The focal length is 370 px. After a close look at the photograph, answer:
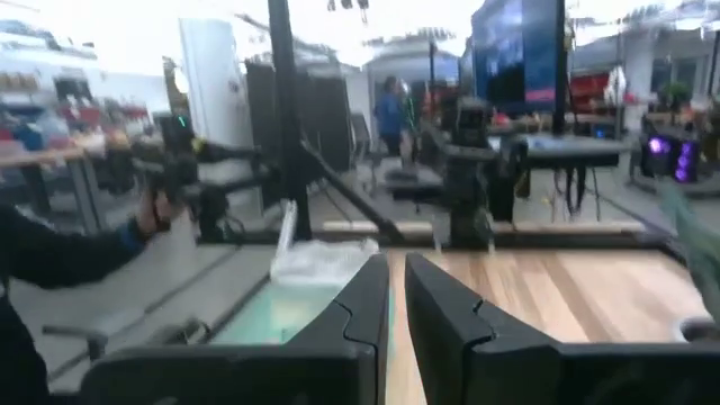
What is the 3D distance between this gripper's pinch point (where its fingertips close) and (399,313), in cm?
46.8

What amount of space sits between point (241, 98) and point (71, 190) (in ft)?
6.474

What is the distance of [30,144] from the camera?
2722 mm

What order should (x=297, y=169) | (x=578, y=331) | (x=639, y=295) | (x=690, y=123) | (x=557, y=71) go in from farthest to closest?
(x=690, y=123)
(x=557, y=71)
(x=297, y=169)
(x=639, y=295)
(x=578, y=331)

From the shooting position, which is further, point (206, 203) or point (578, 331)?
point (206, 203)

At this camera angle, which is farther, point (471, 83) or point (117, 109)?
point (117, 109)

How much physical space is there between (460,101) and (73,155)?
3.284 m

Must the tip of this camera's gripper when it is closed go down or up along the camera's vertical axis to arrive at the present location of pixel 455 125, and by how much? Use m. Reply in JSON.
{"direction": "up", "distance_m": 0.154}

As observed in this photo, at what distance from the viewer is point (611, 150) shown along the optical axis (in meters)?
1.095

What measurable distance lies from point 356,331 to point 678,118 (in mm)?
5592

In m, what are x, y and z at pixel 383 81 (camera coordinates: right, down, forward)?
(0.270, -1.482, 4.418)

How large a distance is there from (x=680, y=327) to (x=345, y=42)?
4577mm

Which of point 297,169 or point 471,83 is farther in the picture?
point 471,83

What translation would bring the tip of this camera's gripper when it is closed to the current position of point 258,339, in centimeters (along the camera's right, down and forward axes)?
(-14.8, 16.2, 37.7)

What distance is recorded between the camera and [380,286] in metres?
0.081

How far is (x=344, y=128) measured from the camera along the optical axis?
184.86 inches

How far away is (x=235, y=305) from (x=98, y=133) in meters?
3.760

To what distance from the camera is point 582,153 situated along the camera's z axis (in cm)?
109.5

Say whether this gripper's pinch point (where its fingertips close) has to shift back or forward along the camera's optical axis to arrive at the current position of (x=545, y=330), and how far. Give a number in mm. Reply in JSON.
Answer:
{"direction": "forward", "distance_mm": 380}

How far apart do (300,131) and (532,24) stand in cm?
75.7

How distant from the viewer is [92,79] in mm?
3777

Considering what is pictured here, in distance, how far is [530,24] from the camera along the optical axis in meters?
1.045

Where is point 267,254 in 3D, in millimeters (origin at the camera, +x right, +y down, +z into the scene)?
(-222, 121, 865)

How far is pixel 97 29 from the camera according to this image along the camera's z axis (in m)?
3.754

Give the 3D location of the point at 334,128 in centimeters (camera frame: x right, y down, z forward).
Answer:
(-33.3, -95.7, 466.1)

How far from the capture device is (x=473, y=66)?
1470mm

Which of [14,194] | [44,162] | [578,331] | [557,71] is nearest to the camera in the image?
[578,331]
